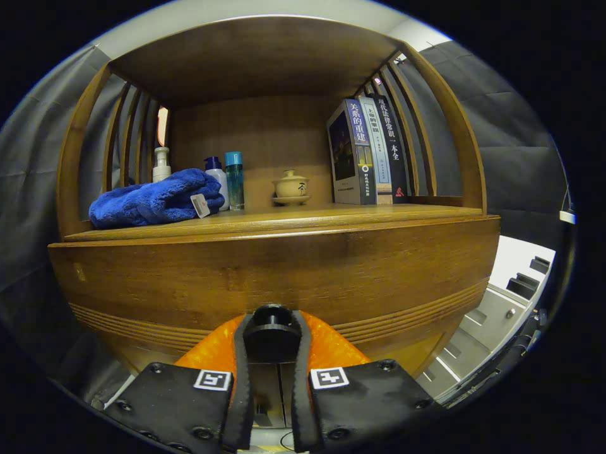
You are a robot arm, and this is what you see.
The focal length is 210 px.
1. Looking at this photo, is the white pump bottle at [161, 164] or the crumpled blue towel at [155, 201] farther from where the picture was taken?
The white pump bottle
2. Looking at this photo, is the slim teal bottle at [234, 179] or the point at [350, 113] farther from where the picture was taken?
The slim teal bottle at [234, 179]
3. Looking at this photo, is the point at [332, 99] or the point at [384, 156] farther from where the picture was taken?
The point at [332, 99]
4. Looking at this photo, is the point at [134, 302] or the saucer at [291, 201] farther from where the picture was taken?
The saucer at [291, 201]
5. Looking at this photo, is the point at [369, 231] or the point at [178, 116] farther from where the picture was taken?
The point at [178, 116]
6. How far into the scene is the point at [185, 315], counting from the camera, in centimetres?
14.3 centimetres
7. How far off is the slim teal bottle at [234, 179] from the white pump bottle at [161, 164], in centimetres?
19.1 centimetres
